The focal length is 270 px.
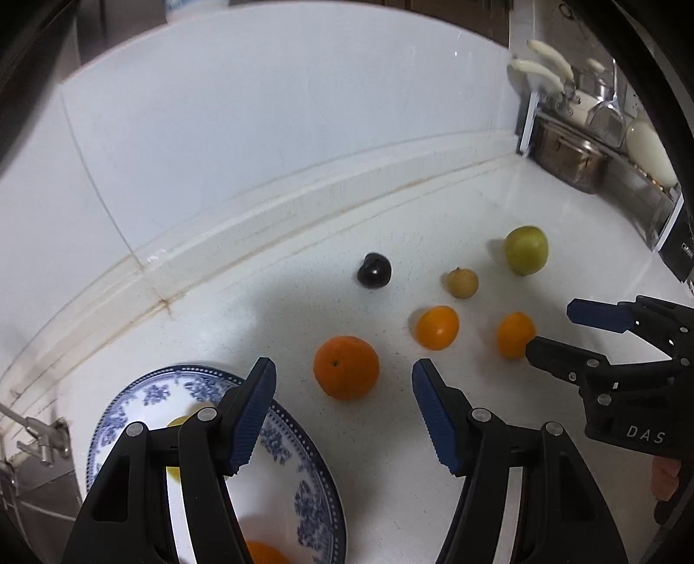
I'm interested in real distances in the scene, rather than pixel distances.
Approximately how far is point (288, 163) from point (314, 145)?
0.109ft

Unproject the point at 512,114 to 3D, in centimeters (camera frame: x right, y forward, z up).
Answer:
(35.9, 38.3, 38.4)

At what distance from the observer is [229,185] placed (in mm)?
217

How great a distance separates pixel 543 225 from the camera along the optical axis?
0.283m

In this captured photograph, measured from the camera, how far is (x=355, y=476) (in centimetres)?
13.5

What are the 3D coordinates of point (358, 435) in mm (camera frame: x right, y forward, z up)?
(9, 152, -89)

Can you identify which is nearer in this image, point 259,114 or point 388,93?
point 259,114

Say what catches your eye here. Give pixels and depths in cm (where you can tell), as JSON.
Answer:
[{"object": "white tiled wall", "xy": [260, 130], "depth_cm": 19.8}, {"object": "blue-patterned plate", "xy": [148, 391], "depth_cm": 16.0}, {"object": "sink fitting", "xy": [39, 438]}, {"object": "white counter", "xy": [391, 456], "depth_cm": 14.2}, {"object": "large orange", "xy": [346, 367], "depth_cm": 15.0}]

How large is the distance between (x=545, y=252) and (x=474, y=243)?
0.081 m

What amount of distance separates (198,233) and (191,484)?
231 millimetres

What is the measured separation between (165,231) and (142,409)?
15.8 centimetres

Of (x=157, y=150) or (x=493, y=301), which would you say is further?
(x=493, y=301)

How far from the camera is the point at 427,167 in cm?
33.3

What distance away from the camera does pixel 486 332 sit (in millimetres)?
192

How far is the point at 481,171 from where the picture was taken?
1.244 feet

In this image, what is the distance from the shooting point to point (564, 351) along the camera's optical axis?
99 millimetres

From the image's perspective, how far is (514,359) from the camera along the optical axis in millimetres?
174
